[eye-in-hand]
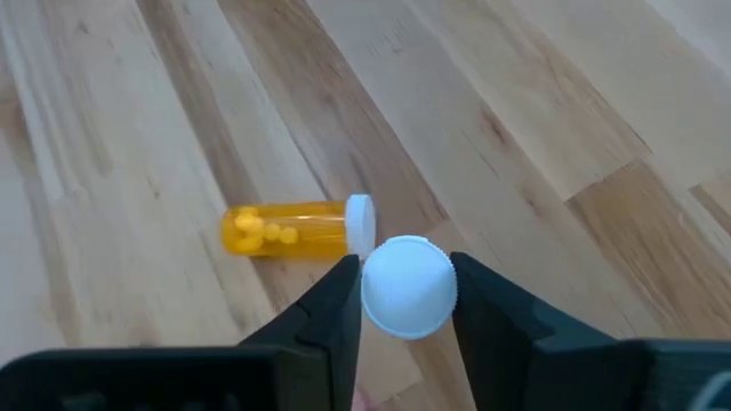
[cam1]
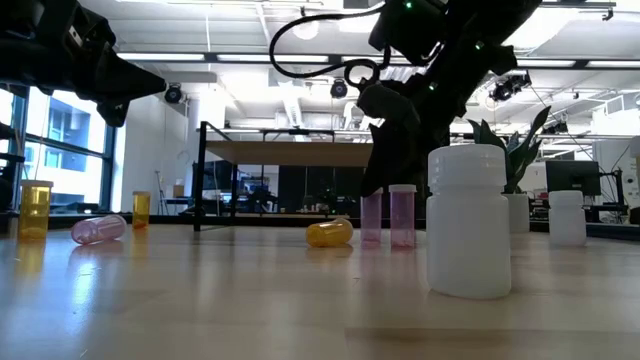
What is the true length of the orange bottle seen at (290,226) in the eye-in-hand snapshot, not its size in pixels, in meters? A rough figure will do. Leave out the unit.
0.07

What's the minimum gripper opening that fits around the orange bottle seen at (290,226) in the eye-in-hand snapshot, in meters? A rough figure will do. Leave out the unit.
0.02

